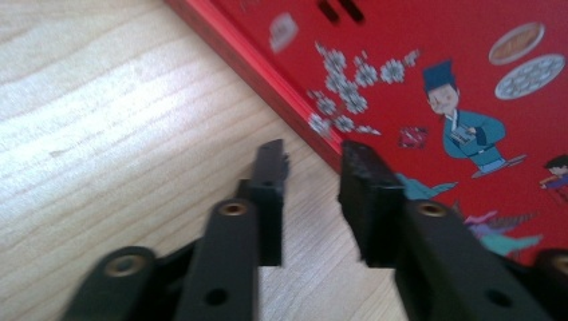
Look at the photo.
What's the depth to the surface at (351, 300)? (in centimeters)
around 12.3 cm
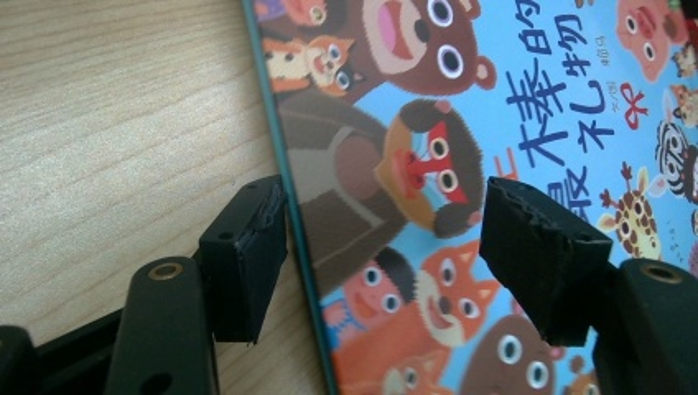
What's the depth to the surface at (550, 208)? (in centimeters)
around 7.6 cm
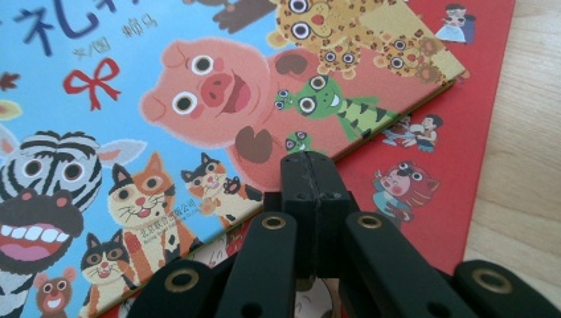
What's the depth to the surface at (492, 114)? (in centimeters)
around 12.9 cm
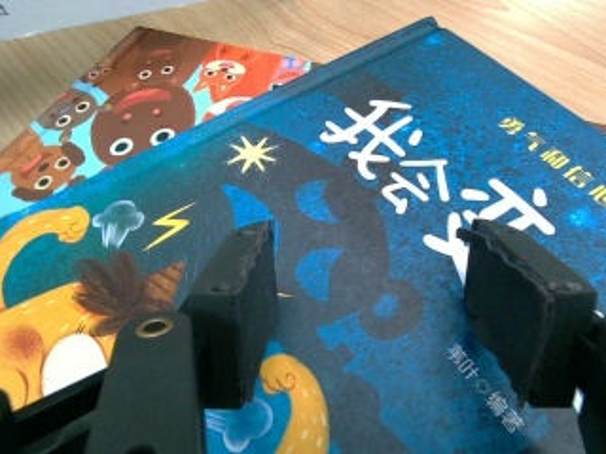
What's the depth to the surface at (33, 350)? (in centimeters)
around 11.4 cm
